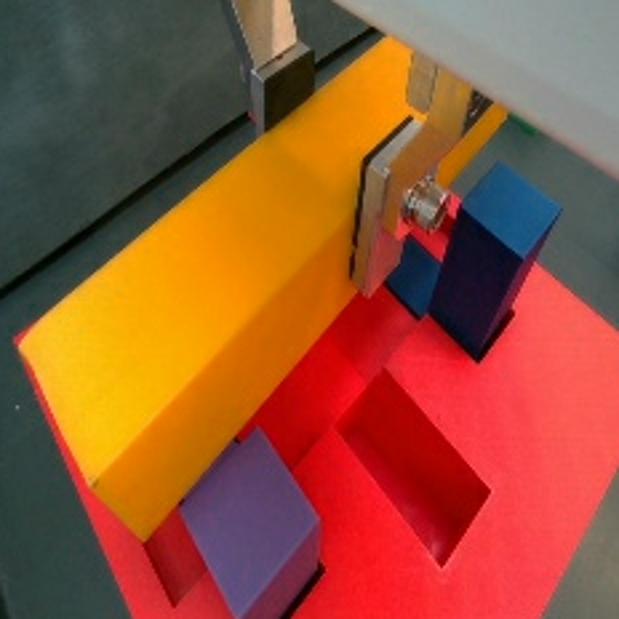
(1) If you measured straight from the spot at (361, 553) to the spot at (465, 401) with a ruler, what would you get? Tell me briefly.
Solution: The distance of the spot at (361, 553) from the spot at (465, 401) is about 0.072 meters.
(2) Find the distance between the spot at (196, 198) and the camera. Tell me briefly.
Solution: Along the camera's viewing axis, the spot at (196, 198) is 0.121 meters out.
(3) How far is the spot at (62, 286) from me, looking through this camera? Tell me briefly.
Solution: The spot at (62, 286) is at a depth of 0.291 meters.
(4) Could you estimate how far the spot at (361, 553) is from the camera? Tell me briefly.
Solution: The spot at (361, 553) is at a depth of 0.167 meters.
(5) What distance is the spot at (502, 556) from the camera at? Tell me briefly.
Solution: In camera coordinates, the spot at (502, 556) has a depth of 0.167 meters.
